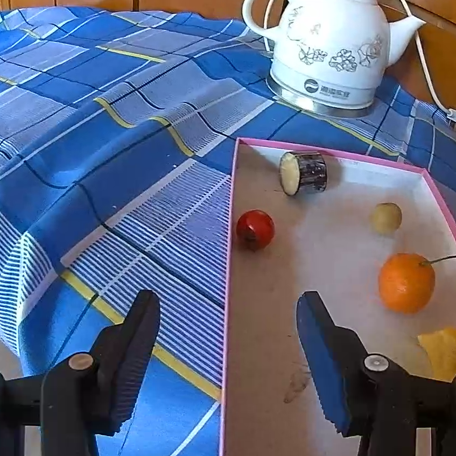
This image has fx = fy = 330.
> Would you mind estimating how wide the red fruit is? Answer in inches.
1.1 in.
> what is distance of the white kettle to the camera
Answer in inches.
13.0 in.
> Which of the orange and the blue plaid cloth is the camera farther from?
The blue plaid cloth.
